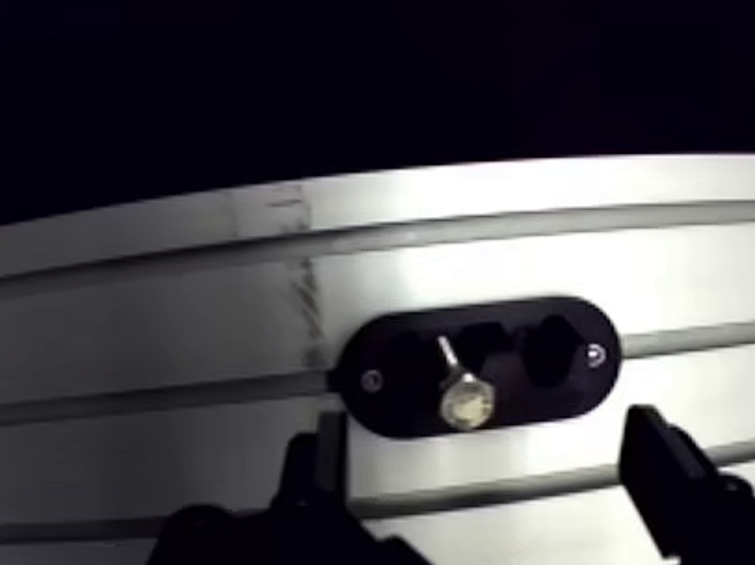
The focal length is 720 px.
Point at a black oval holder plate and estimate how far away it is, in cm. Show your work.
Position in the image: (523, 341)
Endpoints: (329, 384), (620, 352)
Span in the image = √((620 - 329)² + (384 - 352)²) = 293 px
Actual span ≈ 10.6 cm
Distance from the camera = focal length · actual span / span in the image = 720 · 10.6 / 293 = 26.0 cm
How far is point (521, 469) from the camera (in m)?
0.27
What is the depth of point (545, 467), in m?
0.27
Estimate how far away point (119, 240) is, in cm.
25.3
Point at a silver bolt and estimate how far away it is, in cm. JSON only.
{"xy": [596, 355], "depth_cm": 24.9}
